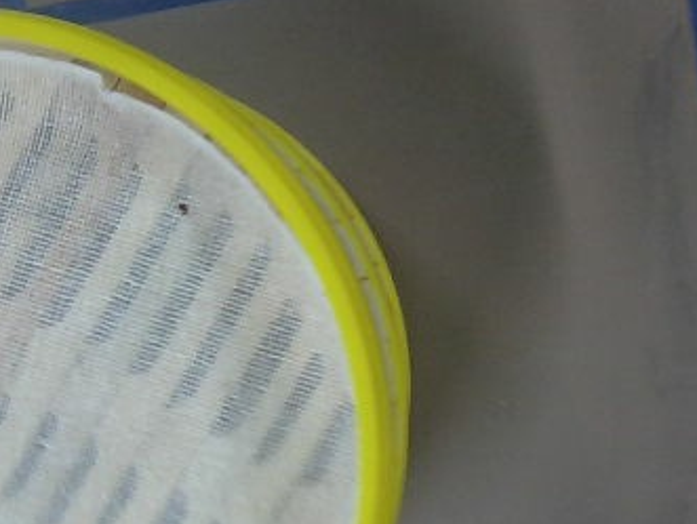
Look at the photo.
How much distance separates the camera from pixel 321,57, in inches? ~14.7 inches.
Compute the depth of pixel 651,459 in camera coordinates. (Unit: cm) ~36.6 centimetres.
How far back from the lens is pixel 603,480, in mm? ~369 millimetres.
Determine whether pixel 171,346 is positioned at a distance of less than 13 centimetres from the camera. No.
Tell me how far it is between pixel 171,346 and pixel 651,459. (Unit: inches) ~7.4 inches.
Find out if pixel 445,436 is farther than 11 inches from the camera Yes.
